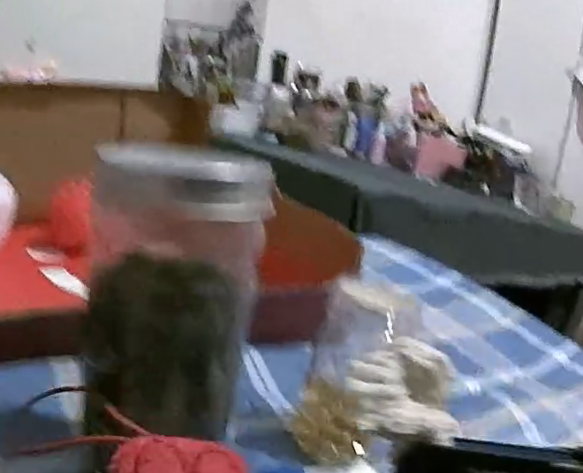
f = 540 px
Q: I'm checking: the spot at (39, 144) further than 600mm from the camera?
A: no
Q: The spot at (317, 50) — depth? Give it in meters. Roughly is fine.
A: I'd say 1.63m.
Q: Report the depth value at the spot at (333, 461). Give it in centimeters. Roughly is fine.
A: Approximately 23cm.
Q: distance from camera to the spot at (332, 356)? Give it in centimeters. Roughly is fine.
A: Its depth is about 23cm.
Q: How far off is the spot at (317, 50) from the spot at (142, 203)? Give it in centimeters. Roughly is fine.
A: It comes to 159cm.
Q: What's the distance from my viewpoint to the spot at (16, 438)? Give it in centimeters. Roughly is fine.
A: 19cm.
